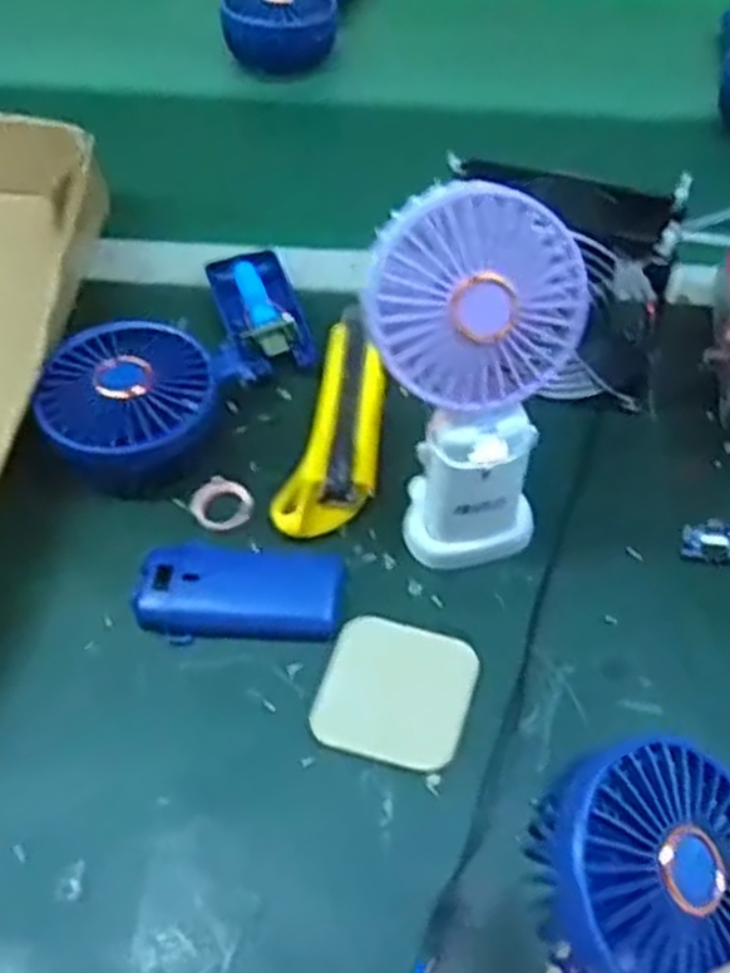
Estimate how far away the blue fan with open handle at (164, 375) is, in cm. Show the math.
Edges: (49, 442), (302, 309)
Physical size ≈ 15.6 cm
Size in the image = √((302 - 49)² + (442 - 309)²) = 286 px
Focal length ≈ 930 px
Distance = focal length × physical size / size in the image = 930 × 15.6 / 286 = 50.7 cm
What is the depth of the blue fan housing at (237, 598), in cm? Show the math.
Edges: (135, 587), (341, 601)
Physical size ≈ 9.8 cm
Size in the image = √((341 - 135)² + (601 - 587)²) = 206 px
Distance = focal length × physical size / size in the image = 930 × 9.8 / 206 = 44.2 cm
